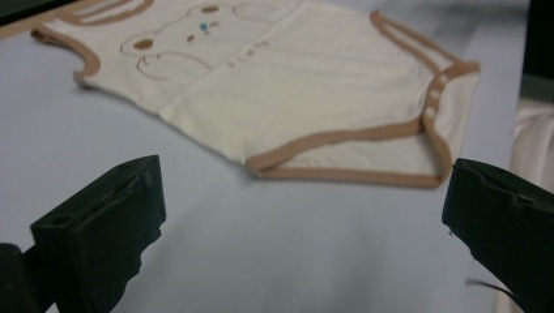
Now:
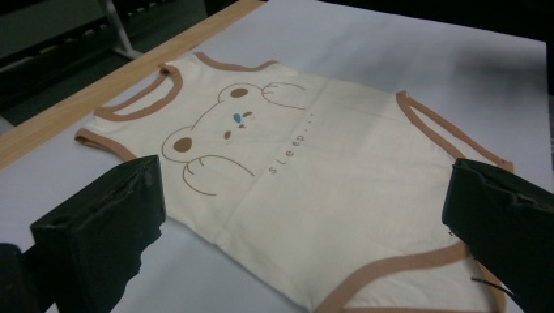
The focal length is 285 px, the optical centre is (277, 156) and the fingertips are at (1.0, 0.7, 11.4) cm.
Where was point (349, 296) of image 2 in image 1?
[288, 157]
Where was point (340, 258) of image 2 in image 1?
[285, 128]
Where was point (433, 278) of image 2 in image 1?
[381, 148]
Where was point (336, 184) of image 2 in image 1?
[294, 75]
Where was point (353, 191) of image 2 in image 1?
[310, 80]
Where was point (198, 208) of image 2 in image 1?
[146, 88]
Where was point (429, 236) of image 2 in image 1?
[382, 116]
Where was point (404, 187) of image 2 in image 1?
[364, 79]
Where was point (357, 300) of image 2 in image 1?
[296, 161]
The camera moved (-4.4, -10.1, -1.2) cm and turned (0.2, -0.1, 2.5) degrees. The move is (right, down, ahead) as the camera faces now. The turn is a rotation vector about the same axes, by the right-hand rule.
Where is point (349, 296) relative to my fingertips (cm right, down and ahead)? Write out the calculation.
Match in image 1: (288, 157)
Lens distortion: small
Without the rotation = (288, 157) rotated by (-0.2, 0.1, -2.5) degrees = (289, 158)
Disparity in y = 158 - 296 = -138 px
Pixels from centre = 158 - 156 = 2 px
Depth = (focal length · move down - pixels from centre · move ahead) / disparity = (285 · (-10.1) - 2 · (-1.2)) / (-138) = (-2878.5 - (-2.4)) / (-138) = -2876.1 / (-138) = 20.8 cm
Right of the camera ≈ 5.4 cm
Down from the camera ≈ 10.4 cm
Offset = (right, down, depth) - fingertips = (5.4, 10.4, 20.8) - (1.0, 0.7, 11.4) = (4.4, 9.7, 9.4) cm
If I closed now, would that point be between the fingertips? no
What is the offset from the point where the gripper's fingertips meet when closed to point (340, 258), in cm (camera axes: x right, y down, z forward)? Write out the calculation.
Match in image 1: (285, 128)
Lens distortion: small
Without the rotation = (285, 128) rotated by (-0.2, 0.1, -2.5) degrees = (284, 129)
Disparity in y = 129 - 258 = -129 px
Pixels from centre = 129 - 156 = -27 px
Depth = (focal length · move down - pixels from centre · move ahead) / disparity = (285 · (-10.1) - (-27) · (-1.2)) / (-129) = (-2878.5 - 32.4) / (-129) = -2910.9 / (-129) = 22.6 cm
Right of the camera = (x - centre x) · depth / focal length = (340 - 277) · 22.6 / 285 = 5.0 cm
Down from the camera = (y - centre y) · depth / focal length = (258 - 156) · 22.6 / 285 = 8.1 cm
Offset = (right, down, depth) - fingertips = (5.0, 8.1, 22.6) - (1.0, 0.7, 11.4) = (4.0, 7.4, 11.2) cm
If I closed now, would that point be between the fingertips? no
